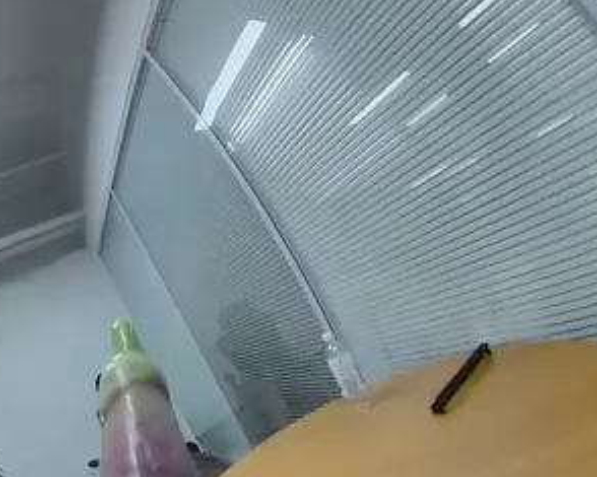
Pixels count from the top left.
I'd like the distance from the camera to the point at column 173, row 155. 1.54 m
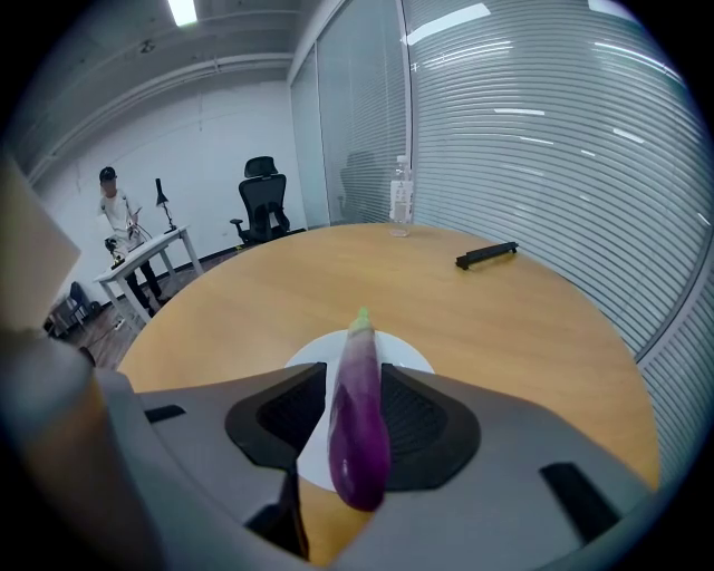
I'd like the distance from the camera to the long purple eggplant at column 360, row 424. 0.09 m
